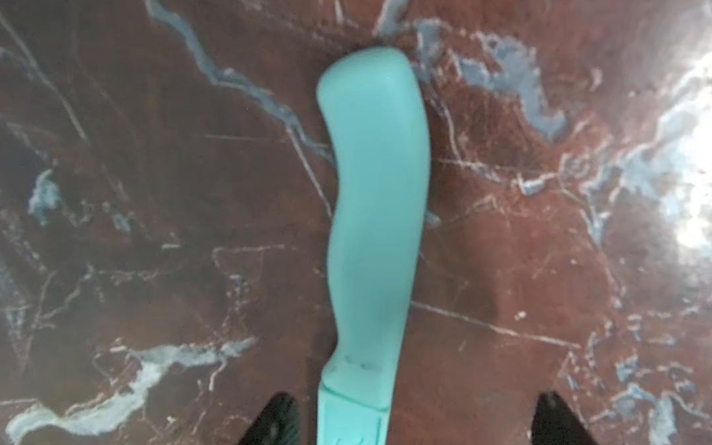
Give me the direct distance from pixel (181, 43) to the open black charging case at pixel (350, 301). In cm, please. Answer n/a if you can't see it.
n/a
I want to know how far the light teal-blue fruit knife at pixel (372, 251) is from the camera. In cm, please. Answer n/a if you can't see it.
Approx. 9.5 cm.
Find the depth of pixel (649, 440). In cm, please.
Approx. 12.4 cm.
